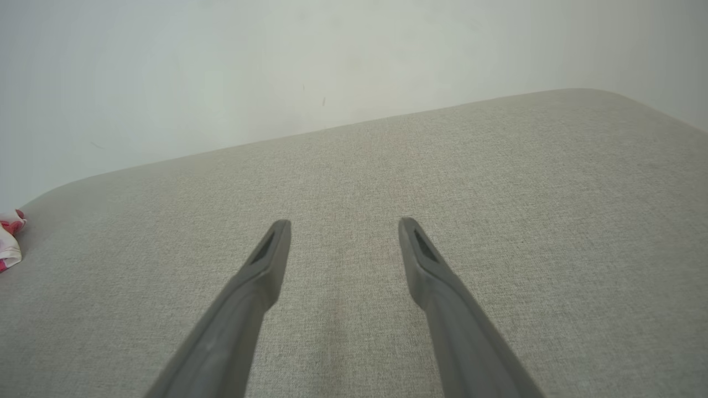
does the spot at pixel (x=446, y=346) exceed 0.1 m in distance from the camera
no
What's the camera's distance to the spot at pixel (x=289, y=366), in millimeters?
In camera coordinates, the spot at pixel (x=289, y=366) has a depth of 150 mm.
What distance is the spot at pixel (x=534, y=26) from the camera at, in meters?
In camera coordinates, the spot at pixel (x=534, y=26) has a depth of 0.45 m.
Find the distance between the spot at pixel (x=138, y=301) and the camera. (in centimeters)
In this image, the depth of the spot at pixel (x=138, y=301) is roughly 20 cm.
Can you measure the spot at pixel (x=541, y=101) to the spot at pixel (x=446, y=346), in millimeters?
The actual distance between the spot at pixel (x=541, y=101) and the spot at pixel (x=446, y=346) is close to 399 mm.
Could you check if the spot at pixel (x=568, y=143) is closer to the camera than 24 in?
yes
